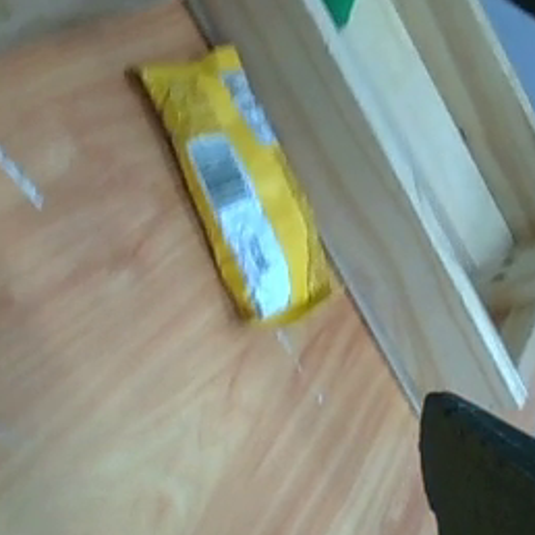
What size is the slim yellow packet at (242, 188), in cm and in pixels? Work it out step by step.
True size ≈ 12.2 cm
Edges: (189, 61), (297, 319)
Apparent size = √((297 − 189)² + (319 − 61)²) = 280 px
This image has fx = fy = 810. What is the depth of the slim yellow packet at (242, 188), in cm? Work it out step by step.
Depth = focal length × true size ÷ apparent size = 810 × 12.2 ÷ 280 = 35.3 cm
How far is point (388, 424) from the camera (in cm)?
40.4
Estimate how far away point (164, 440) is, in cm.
29.4
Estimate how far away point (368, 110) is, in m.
0.369
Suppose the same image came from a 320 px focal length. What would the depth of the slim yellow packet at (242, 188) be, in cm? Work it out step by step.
Depth = focal length × true size ÷ apparent size = 320 × 12.2 ÷ 280 = 13.9 cm
